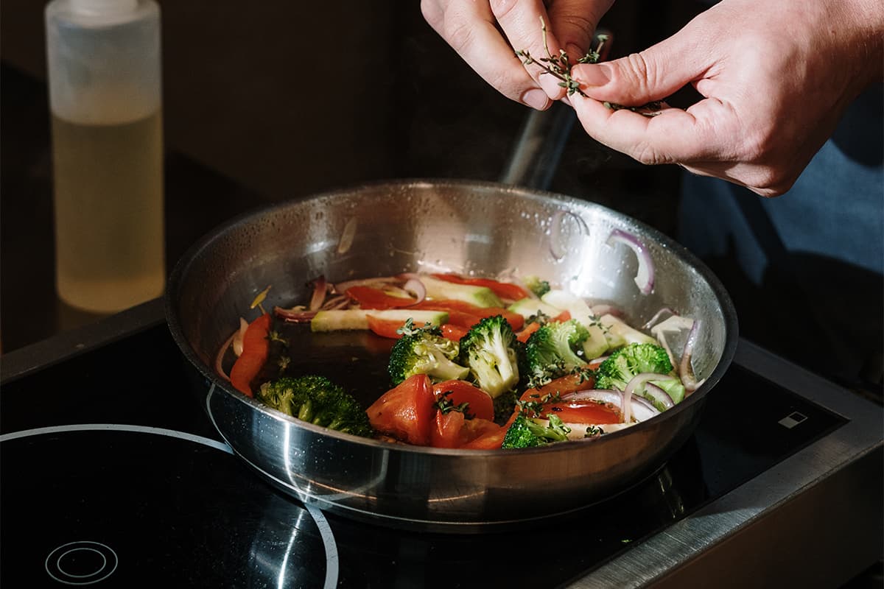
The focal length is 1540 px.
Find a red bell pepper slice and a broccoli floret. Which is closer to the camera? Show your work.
Red bell pepper slice: at (488, 283), depth ≈ 84.1 cm
Broccoli floret: at (317, 403), depth ≈ 68.2 cm
Compare the depths: 68.2 < 84.1
Closer: broccoli floret
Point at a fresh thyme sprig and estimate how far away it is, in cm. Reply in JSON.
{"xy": [565, 71], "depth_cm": 70.2}
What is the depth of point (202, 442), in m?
0.702
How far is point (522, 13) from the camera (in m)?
0.725
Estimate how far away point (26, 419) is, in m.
0.709
